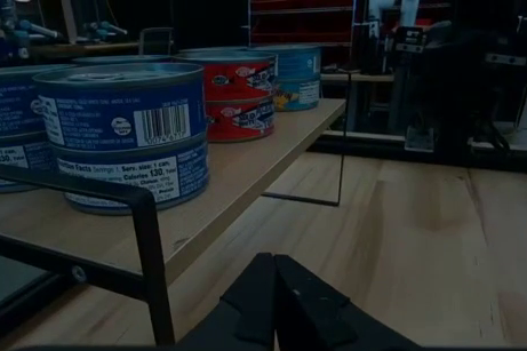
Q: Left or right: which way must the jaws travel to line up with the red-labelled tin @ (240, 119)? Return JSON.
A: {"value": "left"}
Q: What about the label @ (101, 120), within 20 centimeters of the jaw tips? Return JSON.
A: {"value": true}
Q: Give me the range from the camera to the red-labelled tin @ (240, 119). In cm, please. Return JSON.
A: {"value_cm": 28.8}
